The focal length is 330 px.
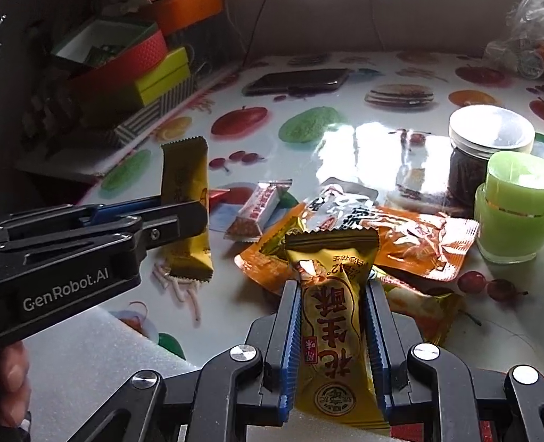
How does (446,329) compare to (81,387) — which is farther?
(81,387)

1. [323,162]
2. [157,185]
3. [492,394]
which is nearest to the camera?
[492,394]

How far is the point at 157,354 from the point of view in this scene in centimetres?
20.9

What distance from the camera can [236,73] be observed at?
0.64 m

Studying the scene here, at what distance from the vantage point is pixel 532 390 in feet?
0.17

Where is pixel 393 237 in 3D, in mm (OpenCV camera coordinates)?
(77, 11, 200)

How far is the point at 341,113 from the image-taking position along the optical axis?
39.1 centimetres

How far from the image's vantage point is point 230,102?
0.52 metres

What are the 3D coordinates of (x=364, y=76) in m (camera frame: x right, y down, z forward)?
(0.142, -0.232, 0.473)

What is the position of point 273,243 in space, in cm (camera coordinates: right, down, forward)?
(0.1, 1.6, 23.2)

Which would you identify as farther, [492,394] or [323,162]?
[323,162]

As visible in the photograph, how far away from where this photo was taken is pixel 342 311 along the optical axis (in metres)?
0.11

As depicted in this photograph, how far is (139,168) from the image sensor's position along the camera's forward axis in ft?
1.40

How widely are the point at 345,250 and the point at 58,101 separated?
88.3cm

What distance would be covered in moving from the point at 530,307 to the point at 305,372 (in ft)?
0.51

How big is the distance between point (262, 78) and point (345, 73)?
6.32 inches

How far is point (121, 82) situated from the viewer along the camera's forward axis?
0.50m

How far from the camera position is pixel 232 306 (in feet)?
0.75

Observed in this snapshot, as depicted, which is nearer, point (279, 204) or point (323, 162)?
point (279, 204)

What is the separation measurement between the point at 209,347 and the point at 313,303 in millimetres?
125

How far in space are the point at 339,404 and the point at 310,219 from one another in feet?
0.56

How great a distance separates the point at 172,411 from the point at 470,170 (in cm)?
23.8

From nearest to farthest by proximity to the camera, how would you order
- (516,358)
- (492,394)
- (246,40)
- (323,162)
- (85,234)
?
1. (492,394)
2. (85,234)
3. (516,358)
4. (323,162)
5. (246,40)
